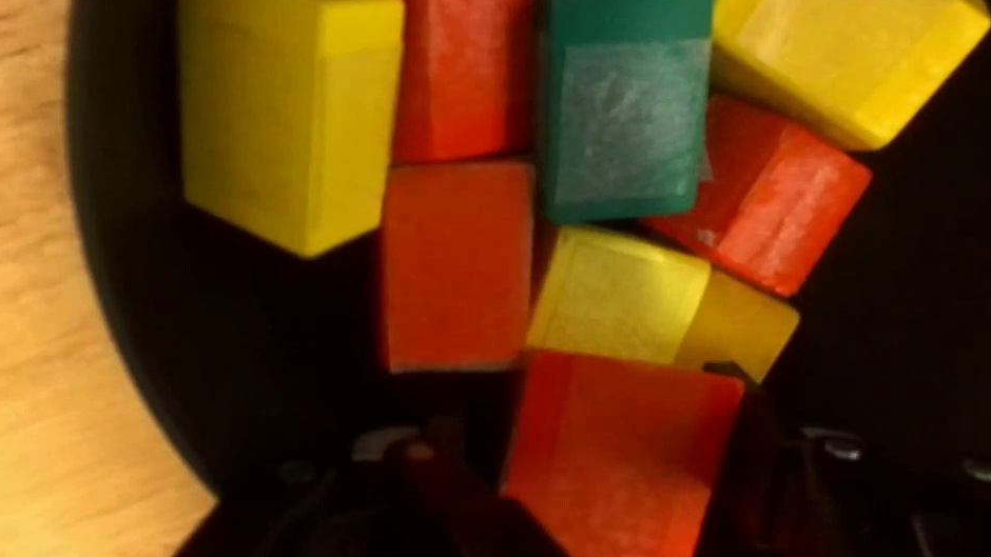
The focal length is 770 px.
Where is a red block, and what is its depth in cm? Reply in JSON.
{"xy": [622, 420], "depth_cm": 14.6}
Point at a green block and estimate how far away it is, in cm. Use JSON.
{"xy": [622, 27], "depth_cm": 12.6}
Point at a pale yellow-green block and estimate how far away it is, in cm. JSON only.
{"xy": [289, 31], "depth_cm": 10.8}
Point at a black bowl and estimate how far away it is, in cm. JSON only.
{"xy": [959, 301], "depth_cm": 15.4}
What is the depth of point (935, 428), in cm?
15.0
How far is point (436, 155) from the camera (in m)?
0.129
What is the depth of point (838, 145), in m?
0.146
